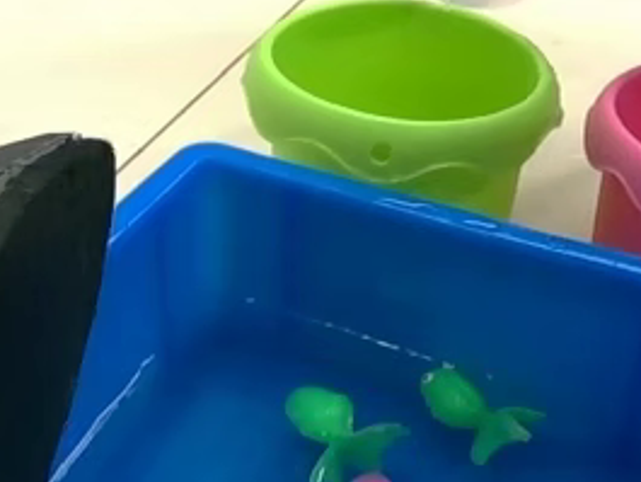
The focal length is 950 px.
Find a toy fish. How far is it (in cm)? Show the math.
Pixel: (455, 403)
Edges: (425, 396), (518, 443)
Size in the image = sqrt((518 - 425)^2 + (443 - 396)^2) = 104 px
Actual size: about 3.3 cm
Depth = focal length * actual size / size in the image = 950 * 3.3 / 104 = 30.1 cm
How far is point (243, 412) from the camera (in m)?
0.31
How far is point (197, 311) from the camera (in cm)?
31.6
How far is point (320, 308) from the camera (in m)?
0.33
